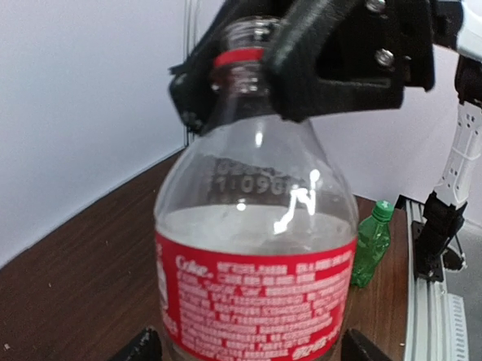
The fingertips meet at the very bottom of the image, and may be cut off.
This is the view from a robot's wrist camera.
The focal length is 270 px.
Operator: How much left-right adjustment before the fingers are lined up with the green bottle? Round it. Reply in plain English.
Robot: 18 centimeters to the right, roughly.
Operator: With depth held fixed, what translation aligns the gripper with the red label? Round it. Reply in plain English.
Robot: Translate 0 centimeters to the left and 4 centimeters up.
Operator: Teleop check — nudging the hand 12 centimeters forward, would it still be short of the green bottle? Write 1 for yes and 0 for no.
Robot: 1
